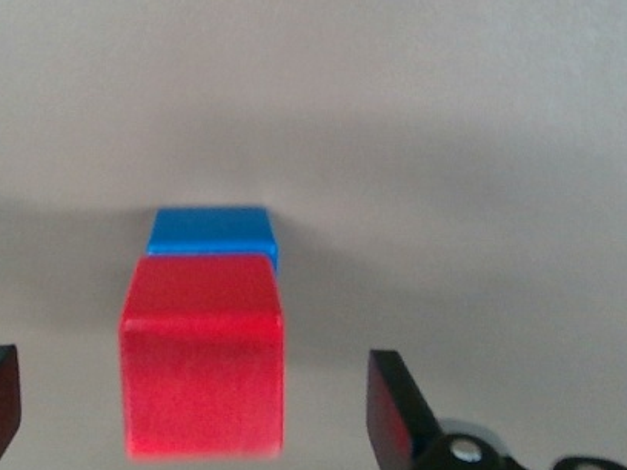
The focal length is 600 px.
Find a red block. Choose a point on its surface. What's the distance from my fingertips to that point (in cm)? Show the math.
Where the fingertips would meet: at (199, 364), depth: about 16.4 cm
Red block: at (202, 315), depth: about 18.4 cm
Ahead = object depth - fingertip depth = 18.4 - 16.4 = 2.0 cm
Right of the fingertips: about -0.1 cm
Down from the fingertips: about -0.8 cm
Distance = sqrt(ahead^2 + right^2 + down^2) = sqrt(2.0^2 + (-0.1)^2 + (-0.8)^2) = 2.2 cm
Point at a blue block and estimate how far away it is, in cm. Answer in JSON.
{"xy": [185, 231], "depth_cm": 23.8}
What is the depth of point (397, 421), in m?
0.12
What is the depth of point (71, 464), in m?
0.29
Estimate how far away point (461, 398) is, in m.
0.29
